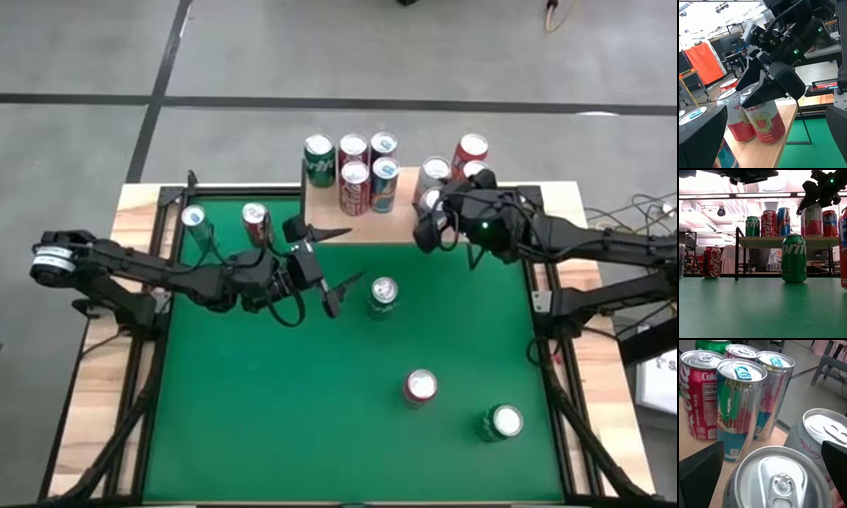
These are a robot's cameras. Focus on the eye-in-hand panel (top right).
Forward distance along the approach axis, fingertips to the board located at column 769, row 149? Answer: Around 14.9cm
